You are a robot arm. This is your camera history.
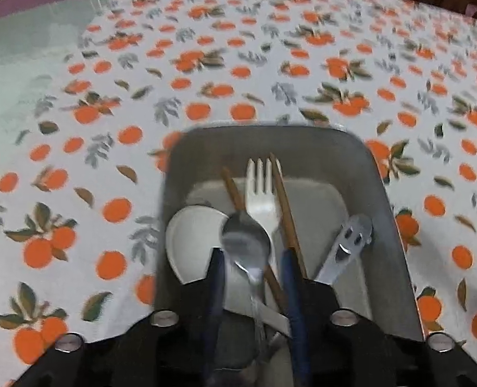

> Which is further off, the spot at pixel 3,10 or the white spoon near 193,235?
spot at pixel 3,10
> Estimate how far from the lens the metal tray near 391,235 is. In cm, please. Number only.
15.7
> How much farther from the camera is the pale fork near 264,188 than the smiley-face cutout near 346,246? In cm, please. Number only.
3.1
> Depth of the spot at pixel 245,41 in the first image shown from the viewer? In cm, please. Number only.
35.7
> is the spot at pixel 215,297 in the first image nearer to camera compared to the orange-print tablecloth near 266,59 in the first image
yes
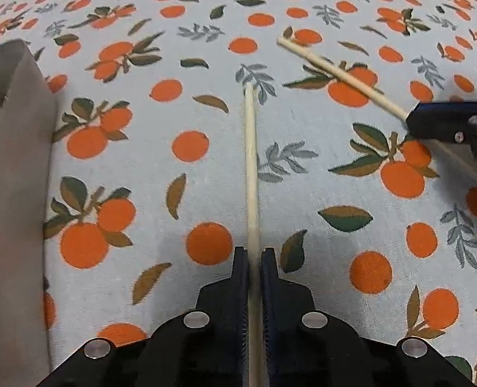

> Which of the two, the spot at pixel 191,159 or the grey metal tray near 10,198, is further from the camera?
spot at pixel 191,159
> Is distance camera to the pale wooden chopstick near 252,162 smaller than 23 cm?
yes
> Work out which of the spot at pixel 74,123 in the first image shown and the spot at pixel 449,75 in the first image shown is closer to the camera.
spot at pixel 74,123 in the first image shown
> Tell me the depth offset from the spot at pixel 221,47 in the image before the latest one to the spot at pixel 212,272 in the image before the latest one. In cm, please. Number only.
-24.2
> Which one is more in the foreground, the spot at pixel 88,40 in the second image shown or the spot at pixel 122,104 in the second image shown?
spot at pixel 122,104 in the second image shown
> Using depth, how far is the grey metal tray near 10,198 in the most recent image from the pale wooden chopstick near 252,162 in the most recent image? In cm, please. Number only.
12.3
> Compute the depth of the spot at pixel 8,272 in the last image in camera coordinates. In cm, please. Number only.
10.8
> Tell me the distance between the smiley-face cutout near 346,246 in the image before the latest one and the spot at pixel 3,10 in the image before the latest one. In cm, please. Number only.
131.8
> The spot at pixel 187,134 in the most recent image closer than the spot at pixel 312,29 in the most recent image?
yes
